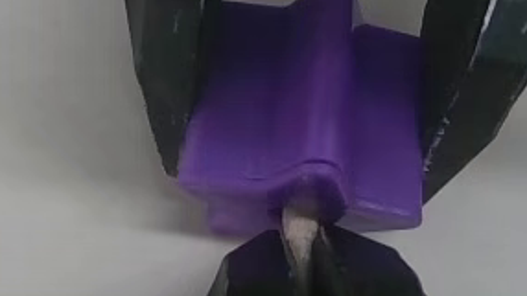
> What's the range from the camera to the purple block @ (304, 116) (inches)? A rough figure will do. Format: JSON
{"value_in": 3}
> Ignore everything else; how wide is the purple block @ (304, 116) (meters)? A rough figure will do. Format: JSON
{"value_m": 0.03}
